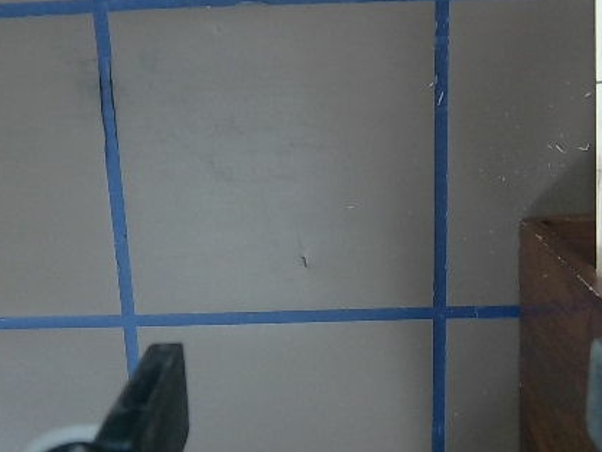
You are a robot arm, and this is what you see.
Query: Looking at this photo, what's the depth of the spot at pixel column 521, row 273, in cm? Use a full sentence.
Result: In this image, the depth of the spot at pixel column 521, row 273 is roughly 49.5 cm.
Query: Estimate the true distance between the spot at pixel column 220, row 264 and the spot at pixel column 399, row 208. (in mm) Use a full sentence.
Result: Measured in 3D, the distance from the spot at pixel column 220, row 264 to the spot at pixel column 399, row 208 is 141 mm.
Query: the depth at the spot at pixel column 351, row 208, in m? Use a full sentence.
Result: From the lens, the spot at pixel column 351, row 208 is about 0.498 m away.
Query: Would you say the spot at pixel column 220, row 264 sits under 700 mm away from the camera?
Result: yep
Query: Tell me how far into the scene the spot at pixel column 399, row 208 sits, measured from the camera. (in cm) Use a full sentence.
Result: The distance from the camera to the spot at pixel column 399, row 208 is 49.6 cm.
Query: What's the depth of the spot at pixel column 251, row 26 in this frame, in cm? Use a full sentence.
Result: In this image, the depth of the spot at pixel column 251, row 26 is roughly 46.7 cm.
